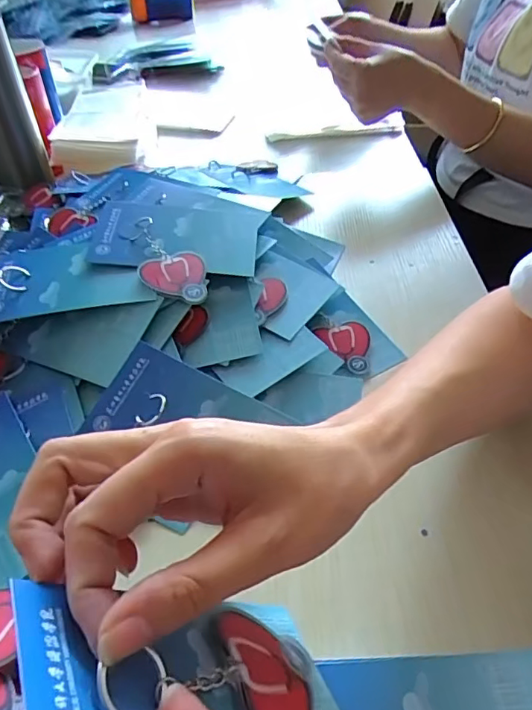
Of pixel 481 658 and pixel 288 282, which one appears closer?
pixel 481 658

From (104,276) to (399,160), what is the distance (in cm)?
58.3

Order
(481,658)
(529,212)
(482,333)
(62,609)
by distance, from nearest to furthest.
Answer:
1. (62,609)
2. (481,658)
3. (482,333)
4. (529,212)

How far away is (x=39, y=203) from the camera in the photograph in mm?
593

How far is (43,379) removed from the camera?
0.392 m

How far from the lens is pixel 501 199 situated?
0.823 metres

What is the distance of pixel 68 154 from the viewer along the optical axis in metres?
0.646

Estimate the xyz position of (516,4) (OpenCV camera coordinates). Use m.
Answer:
(0.349, -0.486, 0.738)

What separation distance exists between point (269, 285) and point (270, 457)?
0.275 meters

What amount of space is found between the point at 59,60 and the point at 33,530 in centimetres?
120.1

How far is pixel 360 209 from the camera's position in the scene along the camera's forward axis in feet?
2.184

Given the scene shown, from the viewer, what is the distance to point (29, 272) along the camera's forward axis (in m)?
0.437

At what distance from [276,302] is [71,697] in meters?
0.324

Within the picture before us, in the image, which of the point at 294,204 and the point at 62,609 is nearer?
the point at 62,609

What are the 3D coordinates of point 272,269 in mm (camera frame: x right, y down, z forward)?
(6, -75, 468)

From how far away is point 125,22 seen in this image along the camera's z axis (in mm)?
1968

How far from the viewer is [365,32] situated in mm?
1057

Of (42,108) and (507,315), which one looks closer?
(507,315)

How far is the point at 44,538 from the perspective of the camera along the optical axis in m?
0.179

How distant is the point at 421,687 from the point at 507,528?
0.452 feet

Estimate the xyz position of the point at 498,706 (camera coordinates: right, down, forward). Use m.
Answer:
(0.107, 0.162, 0.245)

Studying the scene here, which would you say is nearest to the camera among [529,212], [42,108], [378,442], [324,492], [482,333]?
[324,492]

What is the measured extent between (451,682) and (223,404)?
0.203m
